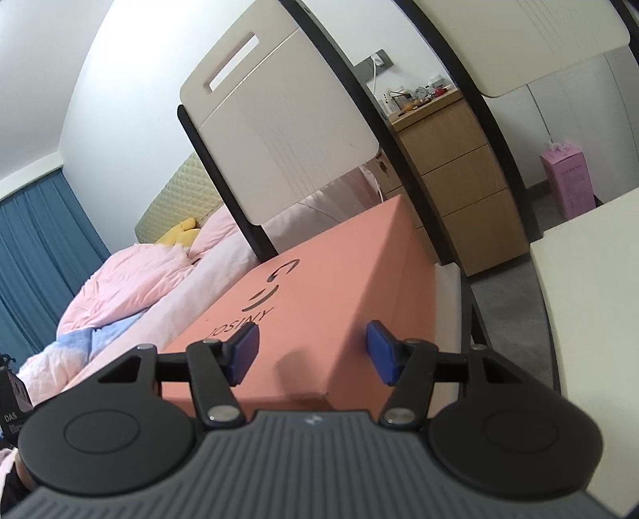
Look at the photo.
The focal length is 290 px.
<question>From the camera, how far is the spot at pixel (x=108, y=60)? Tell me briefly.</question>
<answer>The range from the camera to the spot at pixel (x=108, y=60) is 56.6 inches.</answer>
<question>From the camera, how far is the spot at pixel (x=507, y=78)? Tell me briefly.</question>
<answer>The range from the camera to the spot at pixel (x=507, y=78) is 9.5 inches.</answer>
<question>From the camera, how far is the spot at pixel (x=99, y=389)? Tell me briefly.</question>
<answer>The range from the camera to the spot at pixel (x=99, y=389) is 2.1 inches.</answer>
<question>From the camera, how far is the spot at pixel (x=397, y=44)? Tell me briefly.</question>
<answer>The range from the camera to the spot at pixel (x=397, y=44) is 36.4 inches.</answer>
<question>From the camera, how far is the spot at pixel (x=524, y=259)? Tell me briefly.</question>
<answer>The range from the camera to the spot at pixel (x=524, y=259) is 31.0 inches.</answer>
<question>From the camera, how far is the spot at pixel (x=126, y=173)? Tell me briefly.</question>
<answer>The range from the camera to the spot at pixel (x=126, y=173) is 73.7 inches.</answer>
